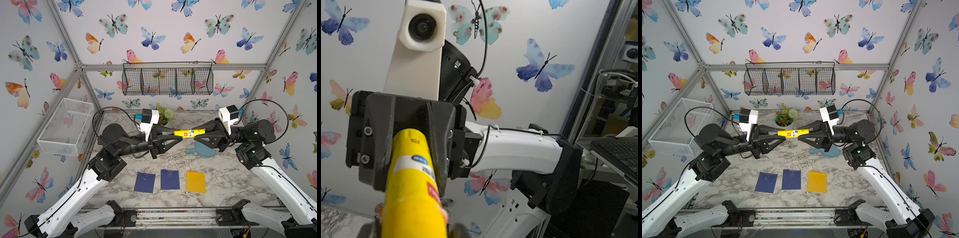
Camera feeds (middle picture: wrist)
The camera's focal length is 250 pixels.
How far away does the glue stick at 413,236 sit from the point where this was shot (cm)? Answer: 7.9cm.
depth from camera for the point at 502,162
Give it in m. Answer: 0.384m.
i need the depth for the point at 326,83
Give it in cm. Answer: 62.8cm.
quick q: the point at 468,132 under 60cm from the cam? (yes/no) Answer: Yes.
